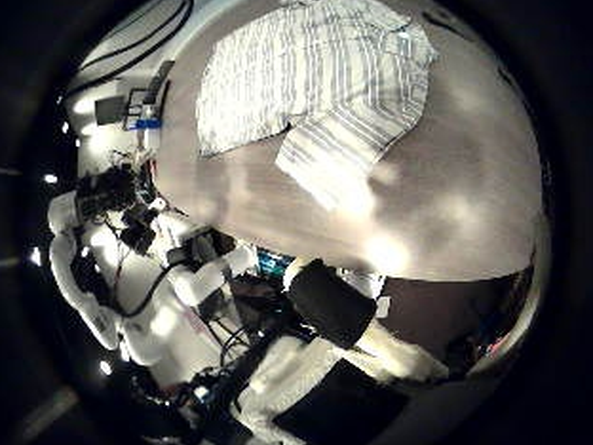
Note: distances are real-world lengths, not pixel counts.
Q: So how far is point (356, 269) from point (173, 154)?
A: I get 98.7 centimetres.
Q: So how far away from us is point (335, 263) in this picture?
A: The depth is 31.9 centimetres.
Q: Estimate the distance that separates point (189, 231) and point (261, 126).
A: Somewhere around 185.4 centimetres.
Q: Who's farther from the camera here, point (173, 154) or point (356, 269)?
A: The farther one is point (173, 154).
